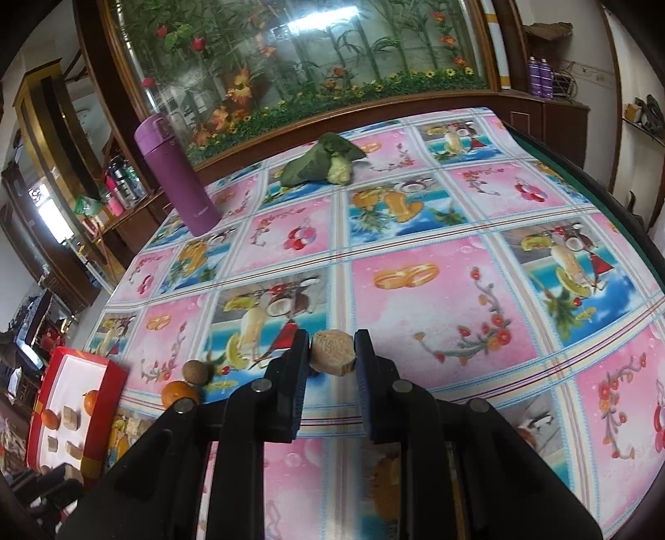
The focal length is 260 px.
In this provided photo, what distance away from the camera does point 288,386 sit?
0.08 metres

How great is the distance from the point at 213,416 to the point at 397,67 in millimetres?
1380

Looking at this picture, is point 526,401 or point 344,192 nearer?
point 526,401

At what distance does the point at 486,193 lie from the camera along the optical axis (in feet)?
0.82

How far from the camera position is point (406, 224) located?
252 millimetres

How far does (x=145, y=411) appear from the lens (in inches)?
6.95

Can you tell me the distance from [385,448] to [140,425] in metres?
0.20

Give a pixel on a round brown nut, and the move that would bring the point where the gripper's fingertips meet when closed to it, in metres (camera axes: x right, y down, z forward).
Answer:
[195, 373], offset (-0.110, 0.045, 0.048)

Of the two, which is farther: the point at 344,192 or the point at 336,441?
the point at 344,192

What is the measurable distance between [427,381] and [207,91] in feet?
4.82

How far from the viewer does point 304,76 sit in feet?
3.14

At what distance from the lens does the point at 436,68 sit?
33.69 inches

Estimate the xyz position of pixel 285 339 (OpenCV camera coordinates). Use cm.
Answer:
(-3.5, 5.2, 19.7)

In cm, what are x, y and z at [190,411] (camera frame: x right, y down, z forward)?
(-4.4, 4.3, 6.3)

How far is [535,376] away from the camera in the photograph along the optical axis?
0.11 meters

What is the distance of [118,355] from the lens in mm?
250

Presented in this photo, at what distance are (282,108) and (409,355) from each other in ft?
4.30

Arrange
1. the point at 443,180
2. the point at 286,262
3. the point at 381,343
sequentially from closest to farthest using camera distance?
the point at 381,343 < the point at 286,262 < the point at 443,180
